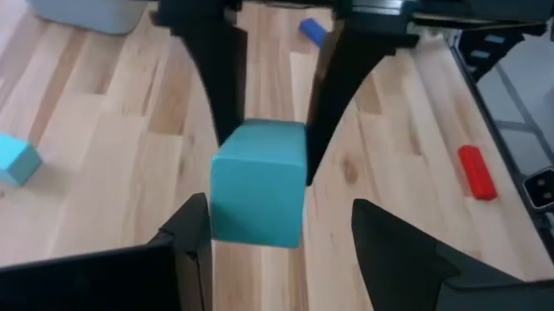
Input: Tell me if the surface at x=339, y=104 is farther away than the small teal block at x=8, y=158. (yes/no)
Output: No.
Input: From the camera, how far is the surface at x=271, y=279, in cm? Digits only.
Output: 29.2
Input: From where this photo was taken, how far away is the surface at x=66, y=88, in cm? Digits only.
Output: 35.2
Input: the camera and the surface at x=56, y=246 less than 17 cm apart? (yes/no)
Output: No.
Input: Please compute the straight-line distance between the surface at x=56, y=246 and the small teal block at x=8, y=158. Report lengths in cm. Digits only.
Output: 8.4
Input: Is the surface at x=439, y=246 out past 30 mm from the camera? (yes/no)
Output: Yes.
